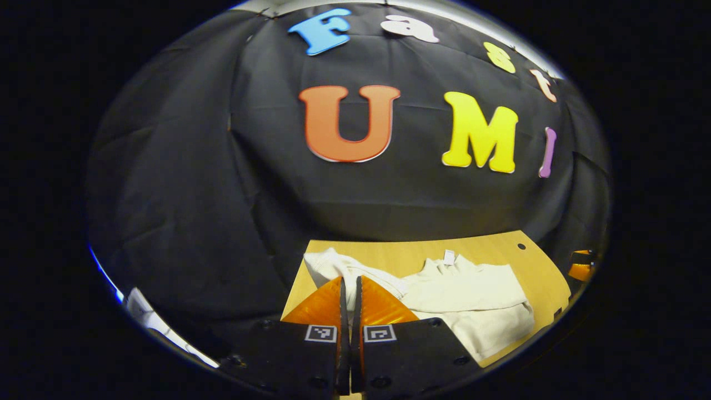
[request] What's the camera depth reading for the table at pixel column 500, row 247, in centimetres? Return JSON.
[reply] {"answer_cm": 58.4}
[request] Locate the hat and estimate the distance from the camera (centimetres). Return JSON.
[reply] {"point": null, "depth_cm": null}
